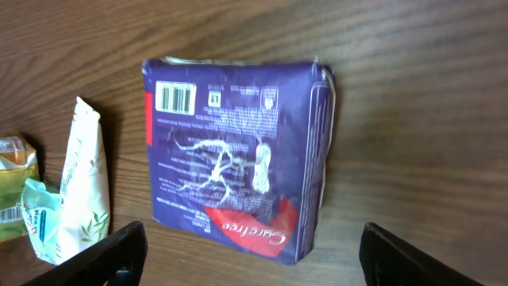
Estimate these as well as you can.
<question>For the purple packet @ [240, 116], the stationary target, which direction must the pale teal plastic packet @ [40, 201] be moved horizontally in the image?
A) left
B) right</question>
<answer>B</answer>
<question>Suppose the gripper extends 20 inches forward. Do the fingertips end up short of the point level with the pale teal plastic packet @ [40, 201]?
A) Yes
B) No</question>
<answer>B</answer>
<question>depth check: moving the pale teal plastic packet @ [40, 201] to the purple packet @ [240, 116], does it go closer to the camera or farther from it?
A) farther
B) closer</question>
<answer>B</answer>
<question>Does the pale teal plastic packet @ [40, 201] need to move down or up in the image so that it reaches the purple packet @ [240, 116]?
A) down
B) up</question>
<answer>B</answer>
